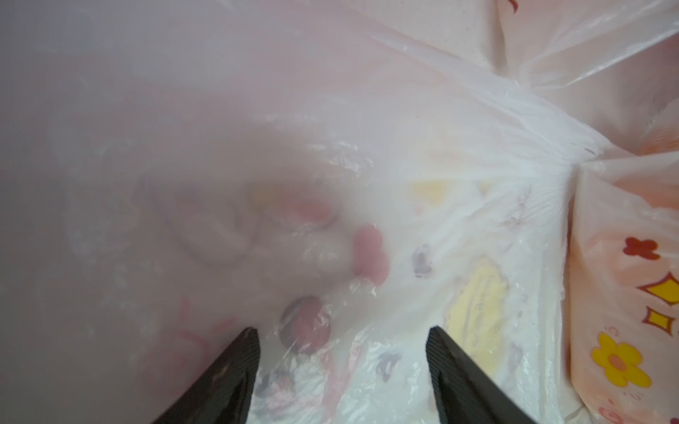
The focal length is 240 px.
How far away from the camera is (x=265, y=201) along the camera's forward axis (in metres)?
0.097

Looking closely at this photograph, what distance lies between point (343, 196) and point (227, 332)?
7.1 centimetres

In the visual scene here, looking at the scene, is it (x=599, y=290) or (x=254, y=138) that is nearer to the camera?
(x=254, y=138)

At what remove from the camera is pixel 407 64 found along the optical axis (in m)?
0.126

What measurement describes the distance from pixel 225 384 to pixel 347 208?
0.075 metres

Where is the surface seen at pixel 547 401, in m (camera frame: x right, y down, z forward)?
(0.182, 0.160, 0.209)

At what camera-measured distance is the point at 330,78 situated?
0.107m

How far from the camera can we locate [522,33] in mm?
144

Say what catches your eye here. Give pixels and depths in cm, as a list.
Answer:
- blurred flat bag (478, 220): 15.6 cm

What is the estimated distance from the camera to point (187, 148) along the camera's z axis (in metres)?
0.084

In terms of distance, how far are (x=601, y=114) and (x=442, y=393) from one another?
1.027ft

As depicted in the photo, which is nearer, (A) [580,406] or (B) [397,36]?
(B) [397,36]

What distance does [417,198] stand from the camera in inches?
5.21

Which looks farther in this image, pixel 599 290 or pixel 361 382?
pixel 599 290

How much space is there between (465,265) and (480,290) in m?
0.025

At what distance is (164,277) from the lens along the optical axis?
0.272 ft

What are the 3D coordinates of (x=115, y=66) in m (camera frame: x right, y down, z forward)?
(-0.071, -0.042, 0.075)

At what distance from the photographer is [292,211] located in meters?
0.102
